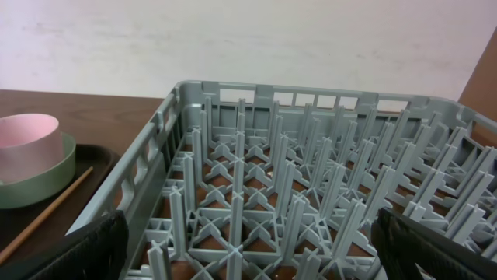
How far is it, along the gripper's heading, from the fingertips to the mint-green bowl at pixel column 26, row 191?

15.6 cm

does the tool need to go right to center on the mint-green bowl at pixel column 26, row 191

Nope

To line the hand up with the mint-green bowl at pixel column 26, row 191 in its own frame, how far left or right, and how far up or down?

Left: 24.7 cm, down: 9.9 cm

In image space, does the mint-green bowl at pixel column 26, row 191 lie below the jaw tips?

Nope

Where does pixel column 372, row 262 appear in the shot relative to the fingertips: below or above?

Below

